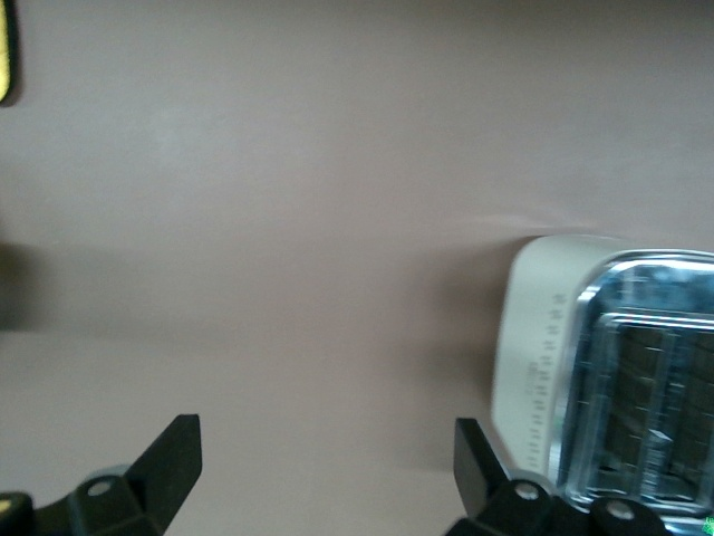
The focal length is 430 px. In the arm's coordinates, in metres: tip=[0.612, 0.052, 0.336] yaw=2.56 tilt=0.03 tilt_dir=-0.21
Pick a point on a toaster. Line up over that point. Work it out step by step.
Toaster: pixel (602, 380)
Spot straight below the gripper: (357, 284)
Error right in the image ≈ 0.189 m
Error up in the image ≈ -0.045 m
Image right, in the arm's axes = (cos(yaw), sin(yaw)) = (cos(2.56), sin(2.56)) = (-0.836, 0.549)
Image up, in the arm's axes = (-sin(yaw), cos(yaw)) = (-0.549, -0.836)
Move = error right × image right + error up × image up = 0.189 × (-0.836, 0.549) + (-0.045) × (-0.549, -0.836) = (-0.133, 0.141) m
Target = tip + move = (0.612, 0.052) + (-0.133, 0.141) = (0.479, 0.193) m
Distance to move = √((-0.133)² + 0.141²) = 0.194 m
Lined up before the move (within 0.02 m)? 0.194 ≥ 0.02, so no
